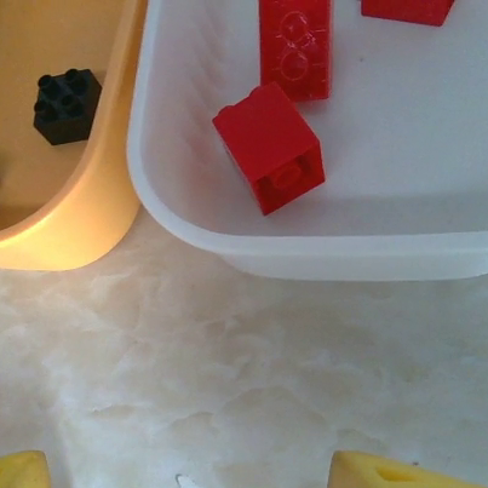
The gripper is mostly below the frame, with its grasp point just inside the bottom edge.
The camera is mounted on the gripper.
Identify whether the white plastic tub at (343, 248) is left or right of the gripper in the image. Right.
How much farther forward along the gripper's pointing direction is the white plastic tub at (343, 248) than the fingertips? 62 millimeters.
